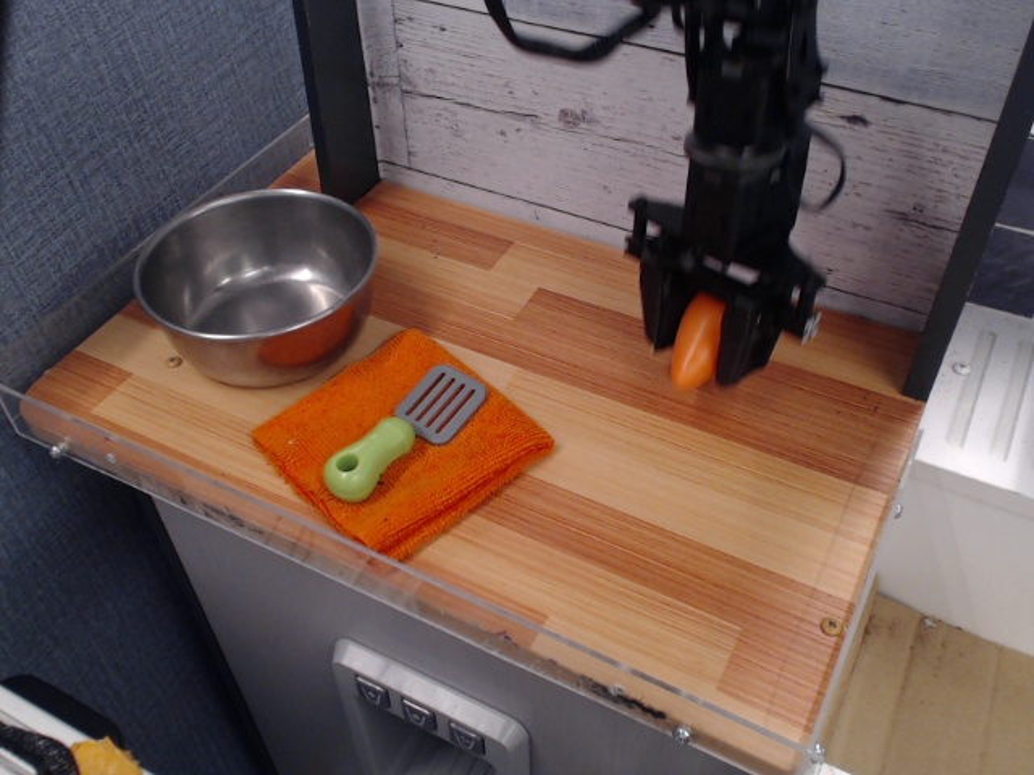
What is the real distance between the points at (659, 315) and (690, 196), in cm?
6.5
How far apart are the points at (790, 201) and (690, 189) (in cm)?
4.6
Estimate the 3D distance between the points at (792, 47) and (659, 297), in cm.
13.2
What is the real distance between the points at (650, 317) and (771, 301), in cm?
6.7
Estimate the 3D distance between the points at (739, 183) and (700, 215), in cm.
2.7
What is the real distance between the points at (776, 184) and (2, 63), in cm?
33.2
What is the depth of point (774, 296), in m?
0.416
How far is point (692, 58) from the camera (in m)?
0.386
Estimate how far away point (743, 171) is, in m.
0.388
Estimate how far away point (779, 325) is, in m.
0.417
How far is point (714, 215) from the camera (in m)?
0.410
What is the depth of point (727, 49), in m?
0.388
